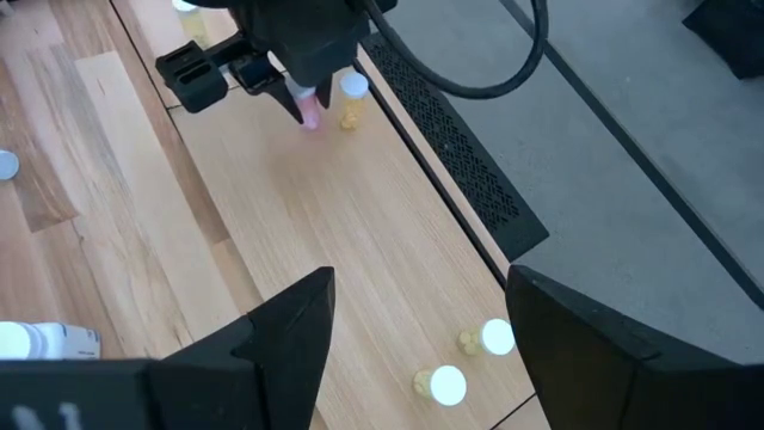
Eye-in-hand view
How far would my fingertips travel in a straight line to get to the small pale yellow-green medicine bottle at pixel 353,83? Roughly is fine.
approximately 0.29 m
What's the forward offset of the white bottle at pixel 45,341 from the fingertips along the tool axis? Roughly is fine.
approximately 0.13 m
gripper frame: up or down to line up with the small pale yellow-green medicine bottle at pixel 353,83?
up
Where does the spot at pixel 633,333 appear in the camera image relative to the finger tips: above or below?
below
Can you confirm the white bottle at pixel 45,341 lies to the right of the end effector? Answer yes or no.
no
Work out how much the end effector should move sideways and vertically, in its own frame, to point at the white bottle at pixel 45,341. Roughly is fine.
left 0.25 m / down 0.12 m
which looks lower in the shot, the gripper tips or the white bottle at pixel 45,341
the white bottle at pixel 45,341
